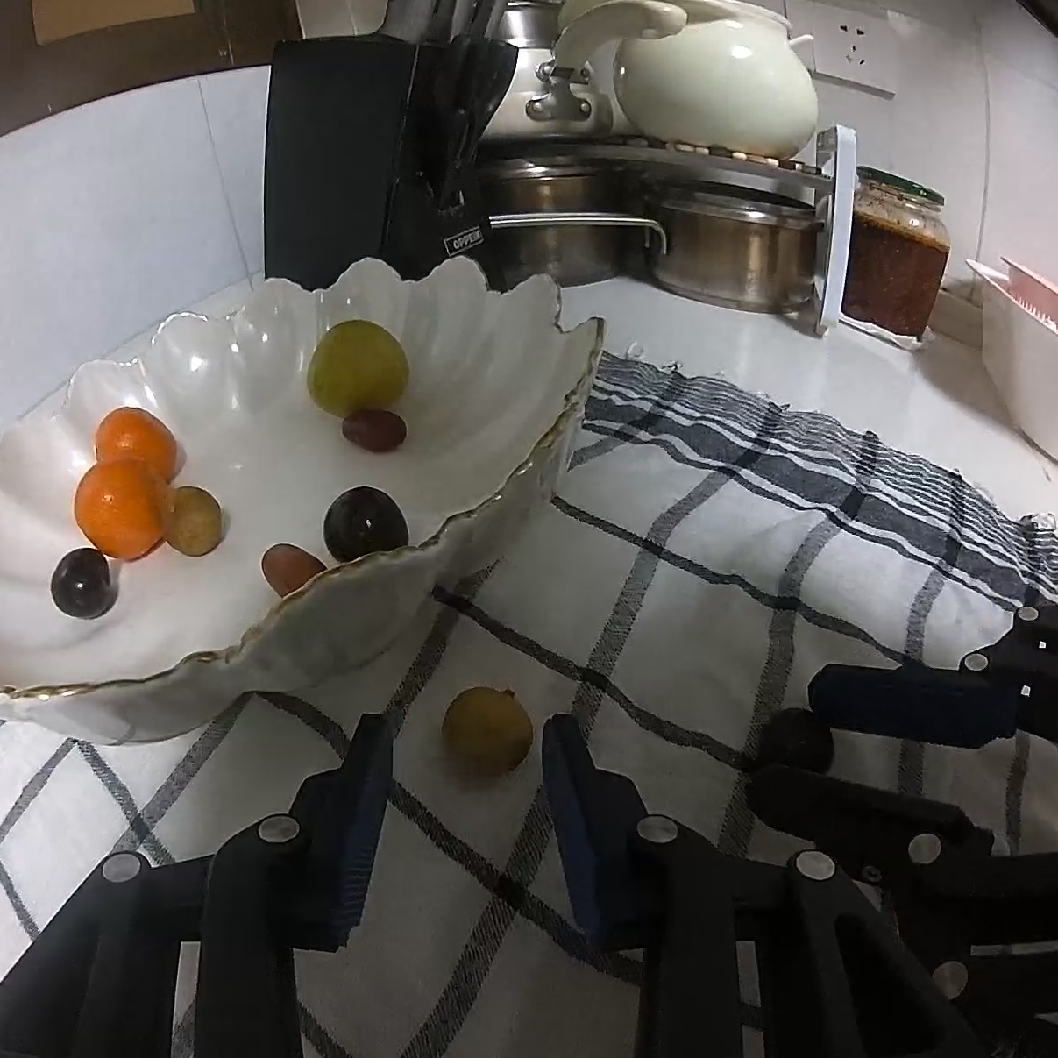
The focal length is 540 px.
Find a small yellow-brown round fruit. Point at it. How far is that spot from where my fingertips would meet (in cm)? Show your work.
Where the fingertips would meet: pixel (465, 732), depth ≈ 13.1 cm
Small yellow-brown round fruit: pixel (484, 721), depth ≈ 12.8 cm
Forward = object depth − fingertip depth = 12.8 − 13.1 = -0.3 cm
Right of the fingertips ≈ 0.5 cm
Down from the fingertips ≈ -0.3 cm
Total distance = √(forward² + right² + down²) = √((-0.3)² + 0.5² + (-0.3)²) = 0.7 cm
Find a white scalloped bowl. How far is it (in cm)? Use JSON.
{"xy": [192, 634], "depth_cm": 17.2}
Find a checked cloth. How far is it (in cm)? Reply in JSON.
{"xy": [723, 543], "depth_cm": 17.9}
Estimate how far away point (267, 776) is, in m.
0.140
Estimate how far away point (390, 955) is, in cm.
10.5
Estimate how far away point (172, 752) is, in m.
0.148
